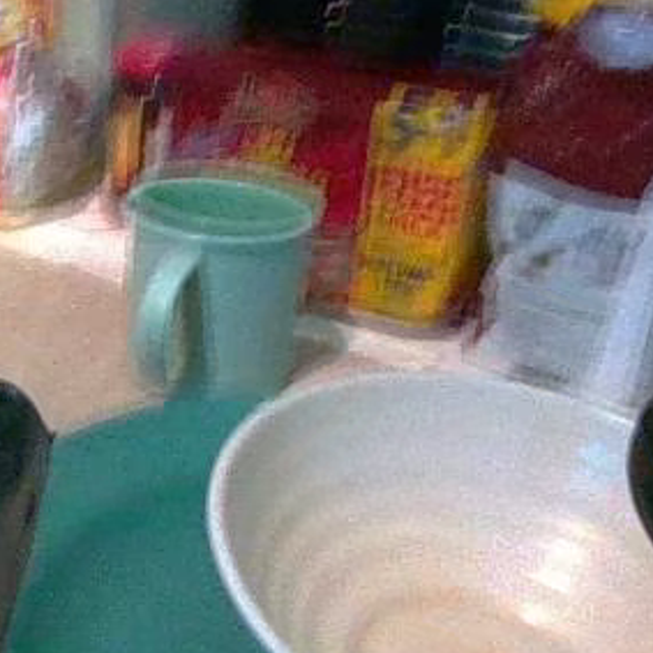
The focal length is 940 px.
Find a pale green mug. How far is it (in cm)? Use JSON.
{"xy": [220, 248], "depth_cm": 35.5}
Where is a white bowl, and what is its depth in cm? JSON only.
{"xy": [483, 635], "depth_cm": 26.2}
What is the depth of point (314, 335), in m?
0.462
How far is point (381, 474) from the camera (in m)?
0.266
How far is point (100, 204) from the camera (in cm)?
59.8
